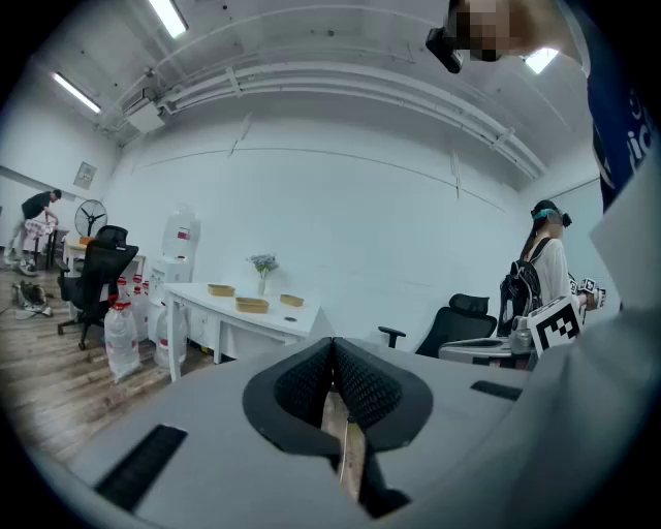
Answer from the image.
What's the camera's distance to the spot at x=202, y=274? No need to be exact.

Approximately 127 centimetres.

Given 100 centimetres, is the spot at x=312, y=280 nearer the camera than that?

No.

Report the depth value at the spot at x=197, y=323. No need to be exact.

Approximately 123 centimetres.

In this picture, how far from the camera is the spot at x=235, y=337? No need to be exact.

The camera is 121 centimetres from the spot at x=235, y=337.

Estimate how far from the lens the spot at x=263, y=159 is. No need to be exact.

About 138 centimetres.

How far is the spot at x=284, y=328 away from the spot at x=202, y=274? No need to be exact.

It comes to 122 centimetres.

